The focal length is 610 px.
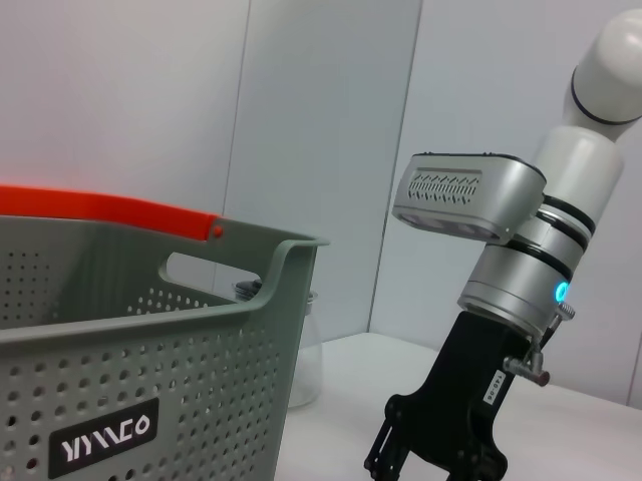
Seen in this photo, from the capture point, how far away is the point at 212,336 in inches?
12.86

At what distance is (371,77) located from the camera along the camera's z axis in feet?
3.02

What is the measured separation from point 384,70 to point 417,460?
61.0cm

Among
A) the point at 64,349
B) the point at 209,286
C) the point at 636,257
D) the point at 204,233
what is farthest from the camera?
the point at 636,257

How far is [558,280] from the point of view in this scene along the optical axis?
412 millimetres

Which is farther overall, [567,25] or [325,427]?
[567,25]

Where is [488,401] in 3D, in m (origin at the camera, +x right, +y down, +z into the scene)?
(0.111, 0.101, 0.395)

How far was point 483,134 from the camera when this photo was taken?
3.133 ft

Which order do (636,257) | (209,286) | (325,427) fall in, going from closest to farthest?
1. (325,427)
2. (209,286)
3. (636,257)

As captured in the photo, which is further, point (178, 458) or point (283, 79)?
point (283, 79)

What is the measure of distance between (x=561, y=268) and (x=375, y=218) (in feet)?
1.95

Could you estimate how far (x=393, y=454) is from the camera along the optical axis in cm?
42.5

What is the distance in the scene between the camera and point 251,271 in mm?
471

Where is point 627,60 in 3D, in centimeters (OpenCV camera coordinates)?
(21.4, -12.6, 42.2)

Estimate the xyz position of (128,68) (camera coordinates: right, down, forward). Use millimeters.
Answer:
(-170, -162, 564)

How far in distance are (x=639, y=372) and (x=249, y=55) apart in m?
0.66

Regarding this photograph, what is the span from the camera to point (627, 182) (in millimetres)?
854

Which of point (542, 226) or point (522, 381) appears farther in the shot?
point (522, 381)

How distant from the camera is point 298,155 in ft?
2.62

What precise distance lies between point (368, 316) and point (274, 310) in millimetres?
673

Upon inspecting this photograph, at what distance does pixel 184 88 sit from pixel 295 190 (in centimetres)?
23.0

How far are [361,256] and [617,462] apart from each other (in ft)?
1.55

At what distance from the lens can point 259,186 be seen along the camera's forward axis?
743 millimetres
